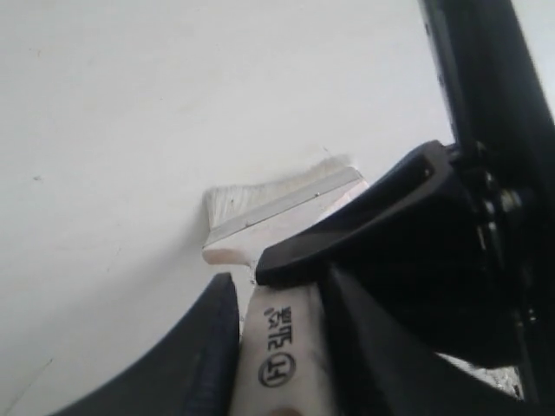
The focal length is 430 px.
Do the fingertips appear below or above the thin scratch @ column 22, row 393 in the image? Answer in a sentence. In the image, the fingertips are above the thin scratch @ column 22, row 393.
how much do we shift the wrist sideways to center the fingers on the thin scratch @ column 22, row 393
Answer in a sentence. The TCP must translate sideways to align with the thin scratch @ column 22, row 393, by 5.6 inches left.
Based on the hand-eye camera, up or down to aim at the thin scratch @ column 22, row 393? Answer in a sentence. Aiming the end effector at the thin scratch @ column 22, row 393 requires, in the camera image, a move down.
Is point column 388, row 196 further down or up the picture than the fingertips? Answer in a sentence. Point column 388, row 196 is further up in the picture.
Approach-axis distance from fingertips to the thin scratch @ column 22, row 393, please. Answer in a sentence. The approach depth from the fingertips to the thin scratch @ column 22, row 393 is about 3.2 inches.
